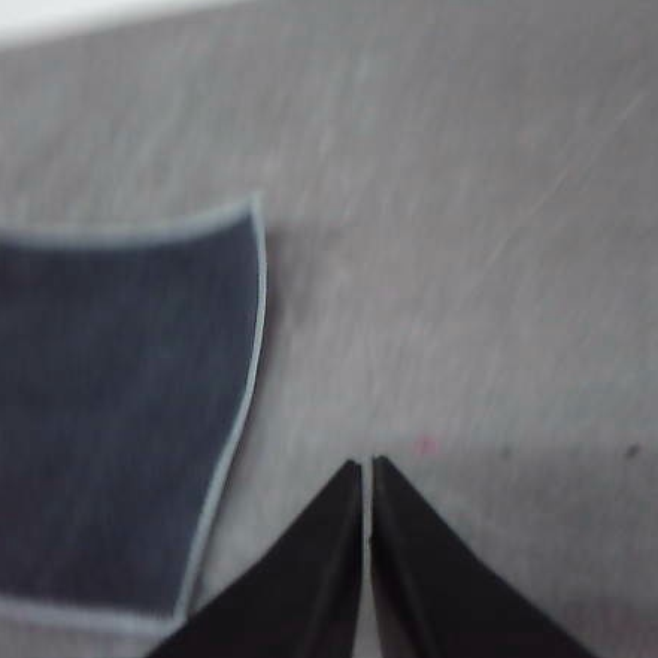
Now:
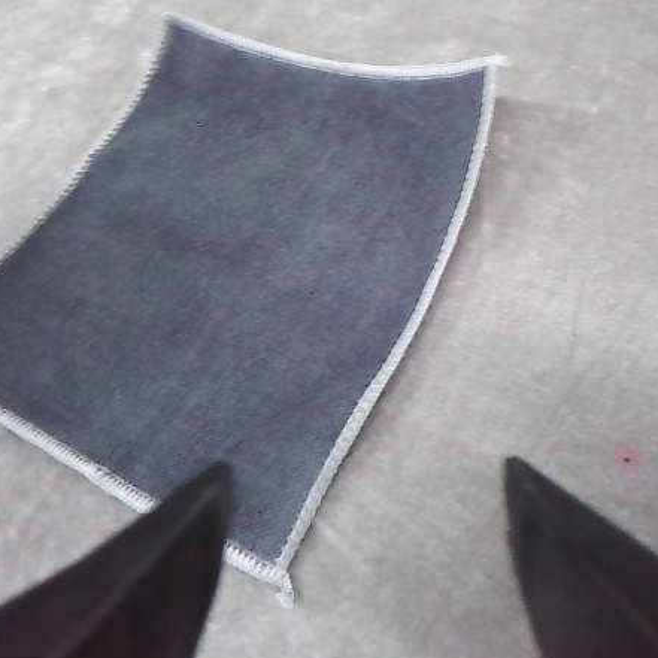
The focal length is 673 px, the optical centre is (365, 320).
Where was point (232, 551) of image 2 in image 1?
[133, 620]
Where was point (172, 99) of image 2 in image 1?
[11, 293]
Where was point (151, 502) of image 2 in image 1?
[58, 615]
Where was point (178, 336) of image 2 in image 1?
[54, 476]
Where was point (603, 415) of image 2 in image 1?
[401, 420]
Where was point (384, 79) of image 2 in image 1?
[187, 233]
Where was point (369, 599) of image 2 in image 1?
hidden
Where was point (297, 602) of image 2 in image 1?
hidden
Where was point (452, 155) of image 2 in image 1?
[252, 273]
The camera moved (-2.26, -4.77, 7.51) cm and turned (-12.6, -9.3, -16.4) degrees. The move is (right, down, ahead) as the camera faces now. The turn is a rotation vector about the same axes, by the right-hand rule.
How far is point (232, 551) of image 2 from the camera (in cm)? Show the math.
In image 1: (133, 620)
Lens distortion: small
With the camera's turn undone = (133, 620) rotated by (12.6, 9.3, 16.4) degrees = (212, 395)
Shift in y = 395 - 551 = -156 px
Pixels from centre = 395 - 320 = 75 px
Depth = (focal length * move down - pixels from centre * move ahead) / shift = (673 * (-4.77) - 75 * 7.51) / (-156) = (-3210.21 - 563.25) / (-156) = -3773.46 / (-156) = 24.2 cm
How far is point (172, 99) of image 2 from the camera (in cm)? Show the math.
In image 1: (11, 293)
Lens distortion: small
With the camera's turn undone = (11, 293) rotated by (12.6, 9.3, 16.4) degrees = (168, 66)
Shift in y = 66 - 99 = -33 px
Pixels from centre = 66 - 320 = -254 px
Depth = (focal length * move down - pixels from centre * move ahead) / shift = (673 * (-4.77) - (-254) * 7.51) / (-33) = (-3210.21 - (-1907.54)) / (-33) = -1302.67 / (-33) = 39.5 cm
